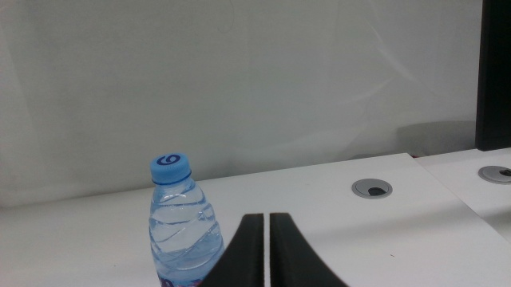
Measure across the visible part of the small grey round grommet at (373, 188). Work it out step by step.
True size: about 5.6 cm
Endpoints: (351, 188), (391, 188)
Apparent size = 391 - 351 = 40 px
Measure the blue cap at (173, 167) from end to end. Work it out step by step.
True size: about 2.9 cm
Endpoints: (151, 172), (188, 164)
Apparent size = sqrt((188 - 151)^2 + (172 - 164)^2) = 38 px
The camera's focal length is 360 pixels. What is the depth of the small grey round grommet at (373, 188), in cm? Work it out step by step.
Depth = focal length * true size / apparent size = 360 * 5.6 / 40 = 50.4 cm
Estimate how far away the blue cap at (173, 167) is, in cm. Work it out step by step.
Depth = focal length * true size / apparent size = 360 * 2.9 / 38 = 27.5 cm
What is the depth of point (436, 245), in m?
0.398
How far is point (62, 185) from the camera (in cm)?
59.3
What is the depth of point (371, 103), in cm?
62.3
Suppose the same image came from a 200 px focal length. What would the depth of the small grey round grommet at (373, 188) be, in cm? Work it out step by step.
Depth = focal length * true size / apparent size = 200 * 5.6 / 40 = 28.0 cm
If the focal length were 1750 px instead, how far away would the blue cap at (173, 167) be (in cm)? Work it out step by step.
Depth = focal length * true size / apparent size = 1750 * 2.9 / 38 = 133.6 cm
